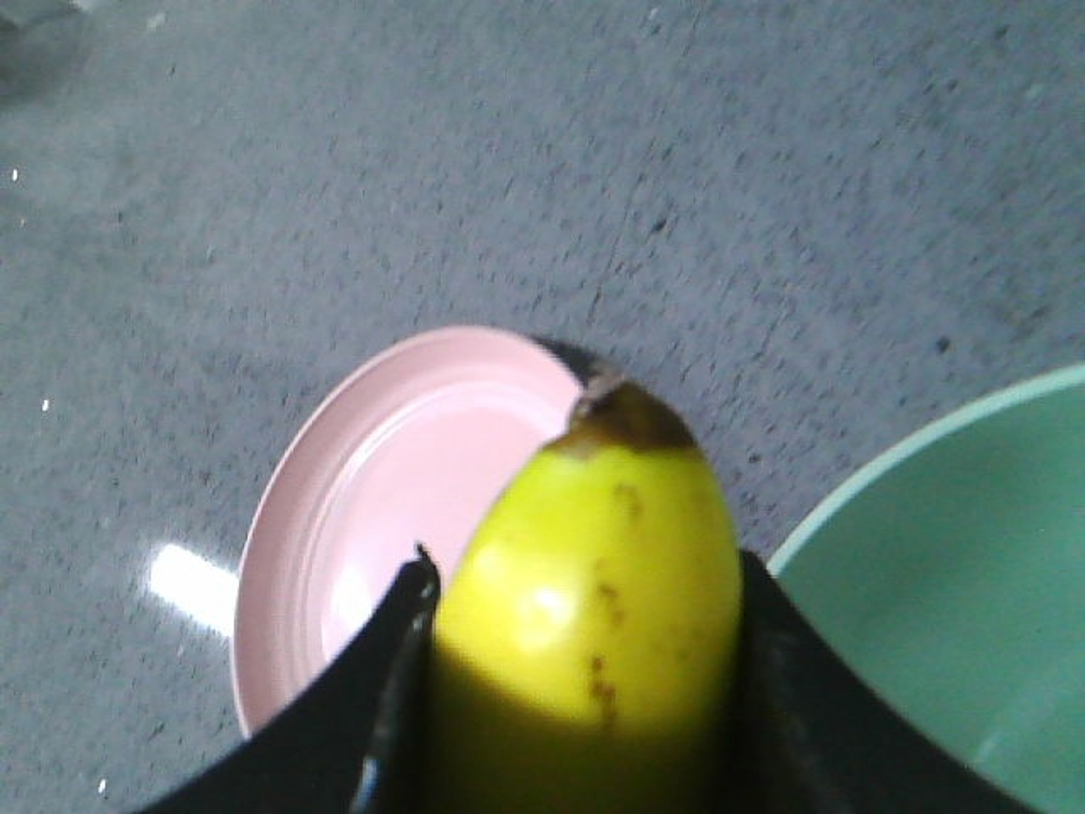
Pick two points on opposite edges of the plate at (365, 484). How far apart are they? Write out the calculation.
Real size ≈ 18.5 cm
Opposite edges: (234, 689), (505, 333)
Size in pixels = √((505 - 234)² + (689 - 333)²) = 447 px
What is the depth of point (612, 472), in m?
0.088
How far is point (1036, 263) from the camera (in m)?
0.266
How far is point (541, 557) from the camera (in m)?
0.085
